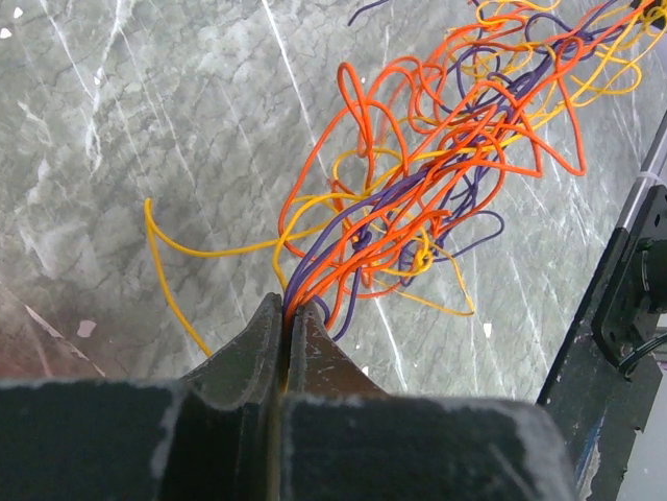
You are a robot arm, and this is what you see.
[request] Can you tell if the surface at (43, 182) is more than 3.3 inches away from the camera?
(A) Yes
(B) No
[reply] (A)
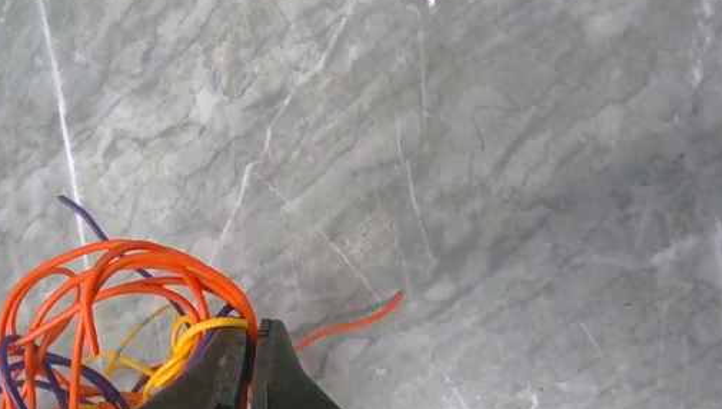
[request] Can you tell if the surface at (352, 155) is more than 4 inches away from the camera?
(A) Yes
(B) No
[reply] (A)
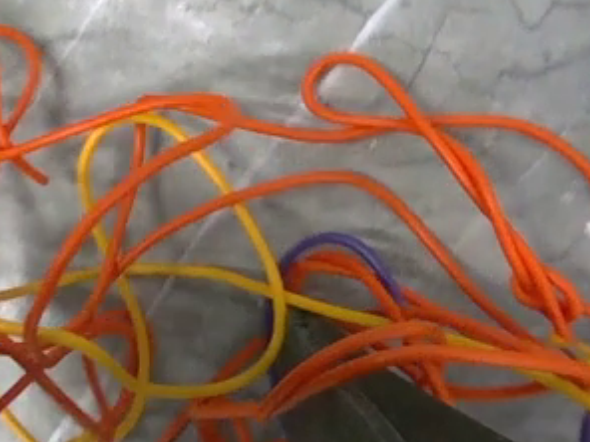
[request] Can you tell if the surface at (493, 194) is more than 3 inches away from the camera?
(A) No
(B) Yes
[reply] (B)
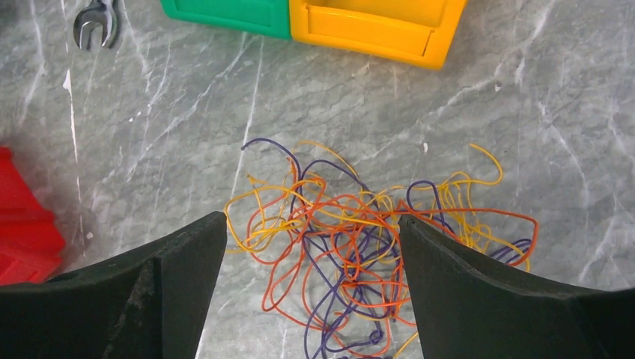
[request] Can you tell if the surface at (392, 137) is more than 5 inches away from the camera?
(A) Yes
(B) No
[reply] (A)
